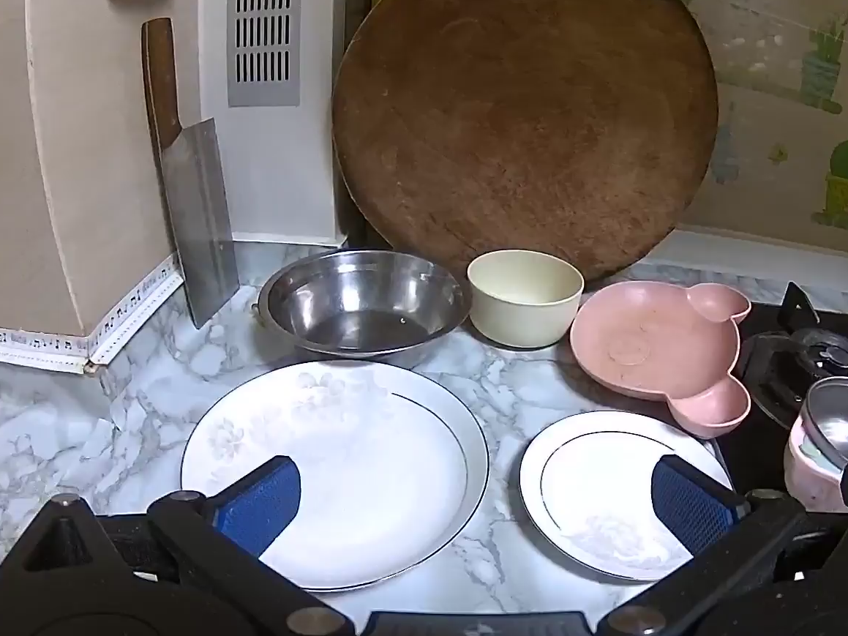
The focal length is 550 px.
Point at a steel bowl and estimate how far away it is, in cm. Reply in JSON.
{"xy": [363, 307], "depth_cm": 55.2}
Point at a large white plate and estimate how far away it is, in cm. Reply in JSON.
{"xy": [337, 471], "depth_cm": 37.5}
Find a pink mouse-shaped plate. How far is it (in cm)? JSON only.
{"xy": [659, 354], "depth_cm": 52.1}
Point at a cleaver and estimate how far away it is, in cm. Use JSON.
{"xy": [194, 208], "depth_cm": 48.1}
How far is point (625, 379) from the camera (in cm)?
48.6
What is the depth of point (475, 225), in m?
0.56
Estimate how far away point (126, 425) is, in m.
0.39
